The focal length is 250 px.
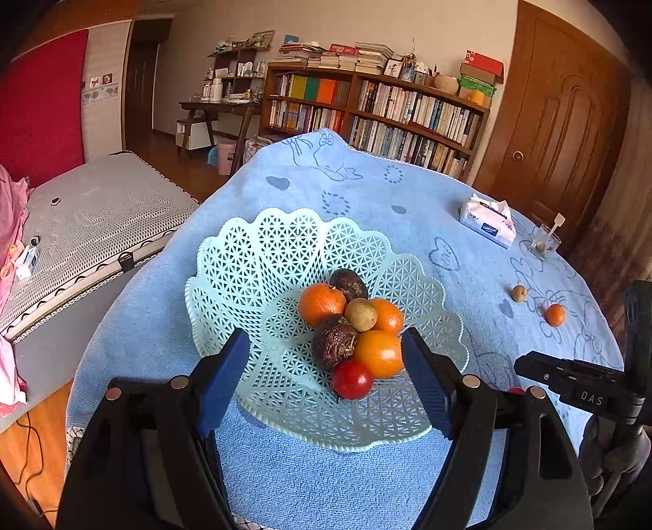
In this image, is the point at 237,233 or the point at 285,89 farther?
the point at 285,89

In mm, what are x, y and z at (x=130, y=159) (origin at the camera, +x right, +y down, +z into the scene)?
(-1506, -843, 1386)

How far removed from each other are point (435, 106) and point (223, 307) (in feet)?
4.881

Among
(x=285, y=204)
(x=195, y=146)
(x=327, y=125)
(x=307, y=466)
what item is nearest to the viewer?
(x=307, y=466)

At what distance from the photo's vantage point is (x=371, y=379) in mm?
159

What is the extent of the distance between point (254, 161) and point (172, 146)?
3574 millimetres

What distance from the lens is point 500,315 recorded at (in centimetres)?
27.8

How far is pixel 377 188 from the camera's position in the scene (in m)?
0.482

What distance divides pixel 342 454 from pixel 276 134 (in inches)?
84.50

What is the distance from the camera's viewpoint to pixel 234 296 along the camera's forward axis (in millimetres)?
186

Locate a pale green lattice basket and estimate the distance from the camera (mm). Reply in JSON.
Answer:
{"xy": [261, 228], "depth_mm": 220}

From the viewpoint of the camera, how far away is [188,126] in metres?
2.292

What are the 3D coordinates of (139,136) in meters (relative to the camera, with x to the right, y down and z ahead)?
(-3.389, -2.400, 3.210)

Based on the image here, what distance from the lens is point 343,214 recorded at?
0.366m

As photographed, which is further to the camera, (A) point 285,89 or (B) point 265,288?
(A) point 285,89

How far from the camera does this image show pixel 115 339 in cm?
12.7

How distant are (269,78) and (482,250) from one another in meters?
2.012

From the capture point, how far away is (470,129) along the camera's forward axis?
1040 mm

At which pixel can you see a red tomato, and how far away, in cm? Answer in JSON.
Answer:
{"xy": [352, 379], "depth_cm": 15.4}
